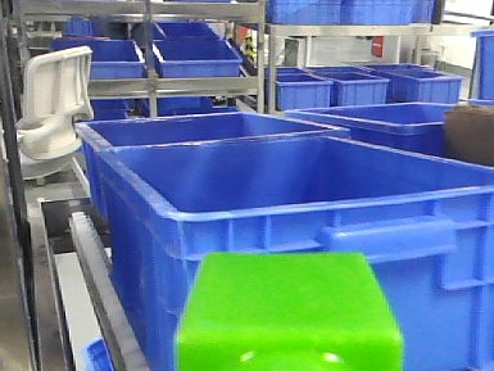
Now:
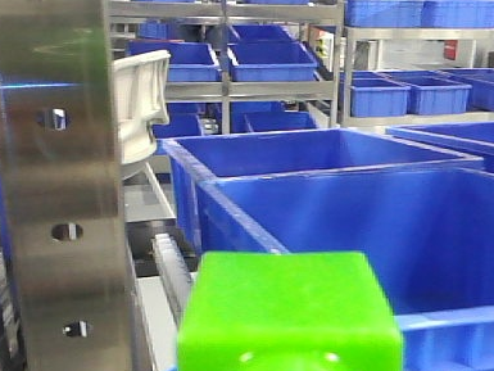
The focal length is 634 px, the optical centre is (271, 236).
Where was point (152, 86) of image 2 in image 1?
[74, 82]
